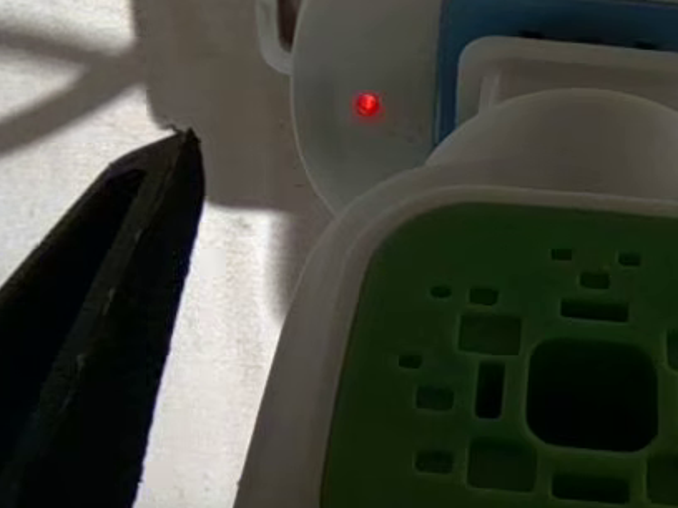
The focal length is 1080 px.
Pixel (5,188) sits 0.203 m from the camera.
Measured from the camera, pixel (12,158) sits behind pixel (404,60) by 0.054 m.
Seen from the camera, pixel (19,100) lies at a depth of 0.190 m.
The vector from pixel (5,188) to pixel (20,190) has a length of 0.003 m.
